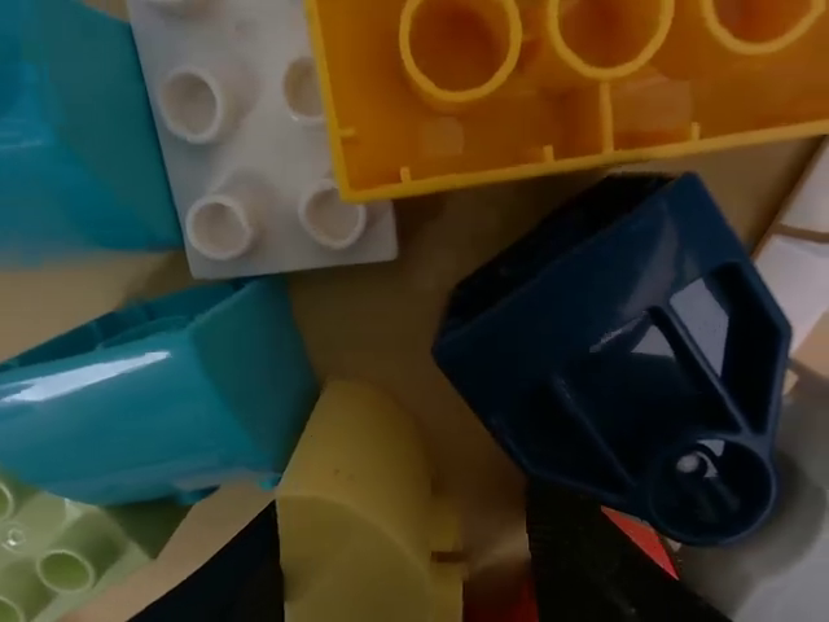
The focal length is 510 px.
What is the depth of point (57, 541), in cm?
7.4
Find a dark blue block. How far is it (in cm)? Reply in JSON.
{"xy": [622, 363], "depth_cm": 5.5}
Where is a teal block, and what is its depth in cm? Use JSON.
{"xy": [169, 395], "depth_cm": 5.7}
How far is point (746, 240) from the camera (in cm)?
8.1
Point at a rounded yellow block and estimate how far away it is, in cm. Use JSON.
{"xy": [354, 499], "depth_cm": 6.1}
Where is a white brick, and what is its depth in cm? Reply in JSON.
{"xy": [264, 156], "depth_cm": 6.8}
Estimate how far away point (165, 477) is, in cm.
6.6
